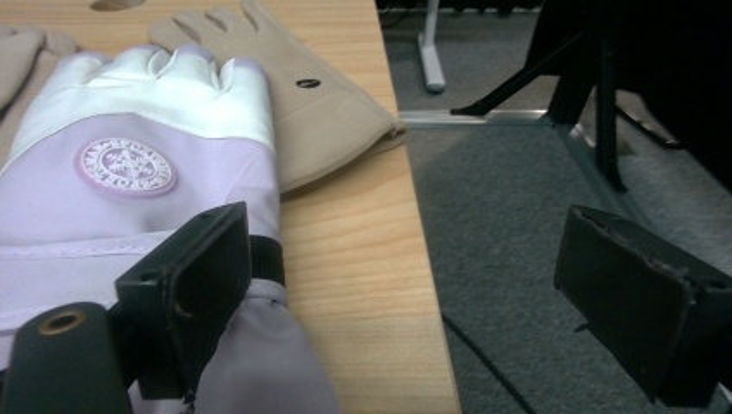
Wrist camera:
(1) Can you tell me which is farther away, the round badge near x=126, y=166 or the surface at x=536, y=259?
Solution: The farther one is the surface at x=536, y=259.
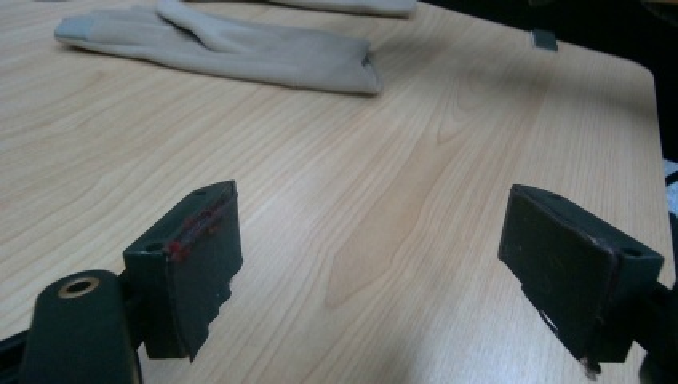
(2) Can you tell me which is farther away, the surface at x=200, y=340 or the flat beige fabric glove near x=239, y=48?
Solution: The farther one is the flat beige fabric glove near x=239, y=48.
